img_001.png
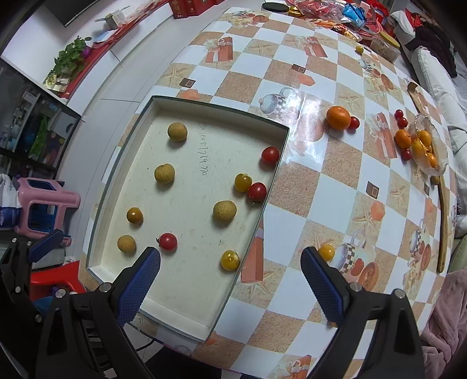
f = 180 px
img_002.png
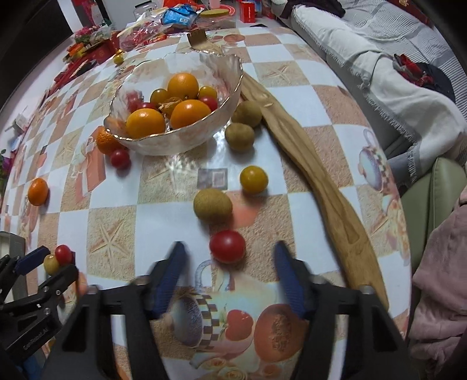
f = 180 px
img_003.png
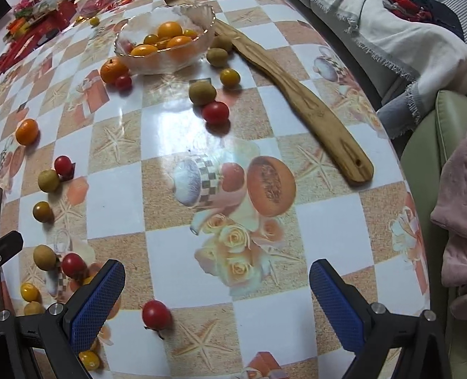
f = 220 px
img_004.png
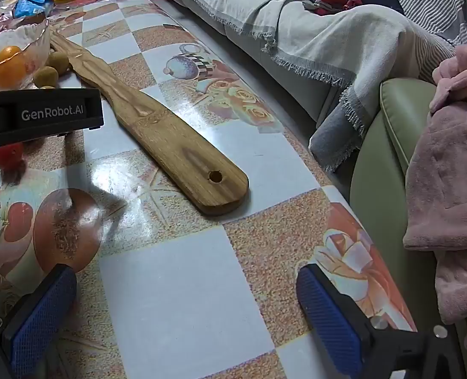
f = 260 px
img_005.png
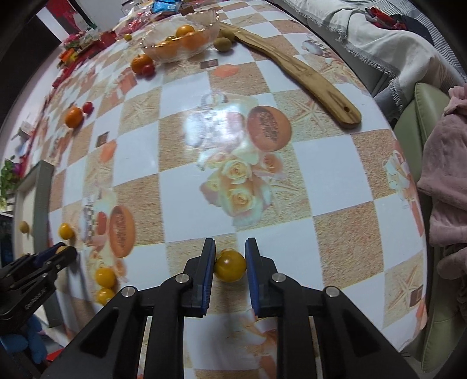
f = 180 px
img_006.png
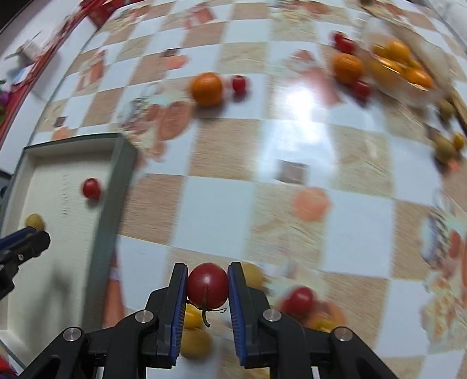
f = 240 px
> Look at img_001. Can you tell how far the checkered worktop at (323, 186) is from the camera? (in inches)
roughly 8.8 in
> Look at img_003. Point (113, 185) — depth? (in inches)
roughly 7.2 in
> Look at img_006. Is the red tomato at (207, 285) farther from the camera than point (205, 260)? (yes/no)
no
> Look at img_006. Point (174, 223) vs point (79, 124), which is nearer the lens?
point (174, 223)
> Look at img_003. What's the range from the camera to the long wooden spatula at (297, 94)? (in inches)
roughly 7.8 in
